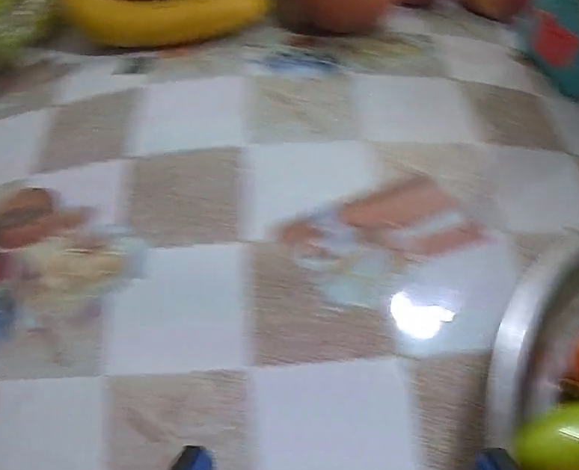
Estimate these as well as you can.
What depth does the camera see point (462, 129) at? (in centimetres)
~26.2 centimetres

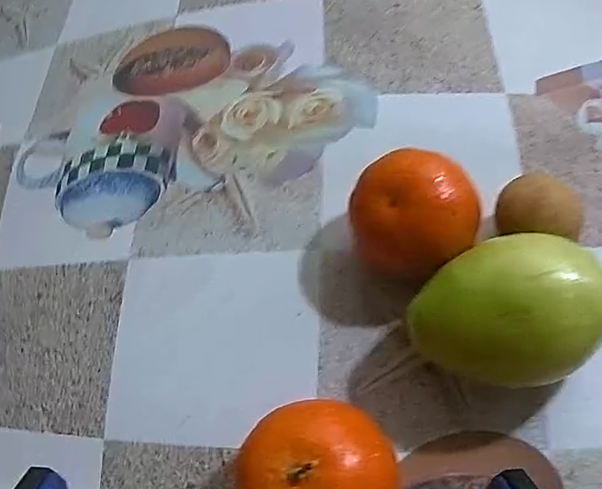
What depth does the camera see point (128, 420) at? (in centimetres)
~16.0 centimetres

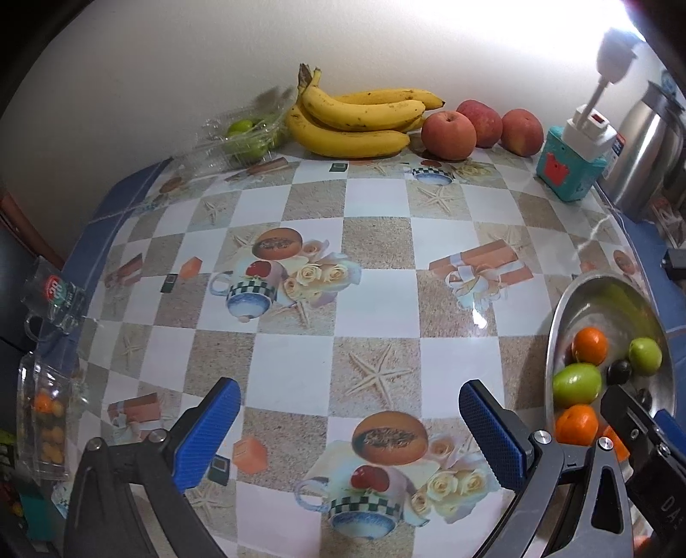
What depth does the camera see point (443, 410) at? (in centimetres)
~17.1 centimetres

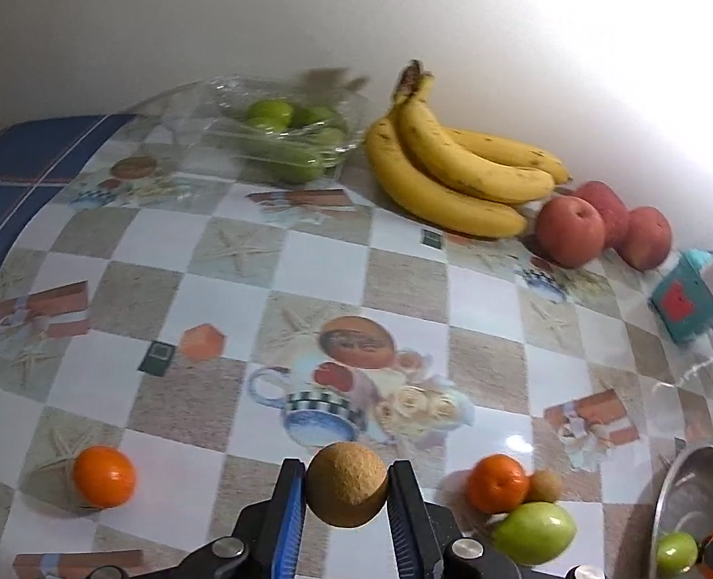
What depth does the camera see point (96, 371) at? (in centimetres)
~22.8 centimetres

